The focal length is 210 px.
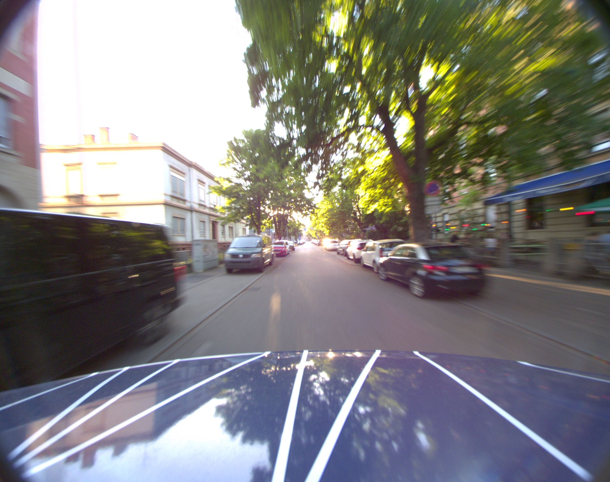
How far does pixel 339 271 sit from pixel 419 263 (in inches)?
237

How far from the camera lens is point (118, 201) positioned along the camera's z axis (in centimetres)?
1785

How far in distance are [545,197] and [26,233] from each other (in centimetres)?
2101

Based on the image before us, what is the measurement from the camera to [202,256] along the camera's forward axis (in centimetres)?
1115

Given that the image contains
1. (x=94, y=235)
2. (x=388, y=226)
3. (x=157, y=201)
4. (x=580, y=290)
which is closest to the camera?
(x=94, y=235)

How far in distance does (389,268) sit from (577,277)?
491 cm

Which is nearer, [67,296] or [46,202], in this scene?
[67,296]

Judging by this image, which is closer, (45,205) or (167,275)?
(167,275)

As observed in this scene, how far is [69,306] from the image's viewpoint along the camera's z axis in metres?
2.23

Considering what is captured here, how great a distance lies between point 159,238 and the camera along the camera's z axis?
152 inches

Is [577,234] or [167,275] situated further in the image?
[577,234]

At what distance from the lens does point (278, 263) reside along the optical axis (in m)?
16.0

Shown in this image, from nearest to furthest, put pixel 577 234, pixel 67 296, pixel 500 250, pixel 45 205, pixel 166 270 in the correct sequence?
pixel 67 296 < pixel 166 270 < pixel 500 250 < pixel 45 205 < pixel 577 234

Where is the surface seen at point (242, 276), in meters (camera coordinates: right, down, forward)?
(-3.06, 1.61, 10.38)

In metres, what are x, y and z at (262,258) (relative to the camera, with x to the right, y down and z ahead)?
(-2.22, 0.78, 11.01)

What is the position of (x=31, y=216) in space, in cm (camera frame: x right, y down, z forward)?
(-1185, -115, 926)

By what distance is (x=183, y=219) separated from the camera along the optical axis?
20.8 meters

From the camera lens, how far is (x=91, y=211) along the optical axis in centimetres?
1793

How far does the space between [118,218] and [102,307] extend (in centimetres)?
2041

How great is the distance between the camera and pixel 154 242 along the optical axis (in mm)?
3620

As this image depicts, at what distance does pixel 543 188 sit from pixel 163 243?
17269 mm

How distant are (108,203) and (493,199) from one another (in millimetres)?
28971

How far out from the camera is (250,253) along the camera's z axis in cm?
1053
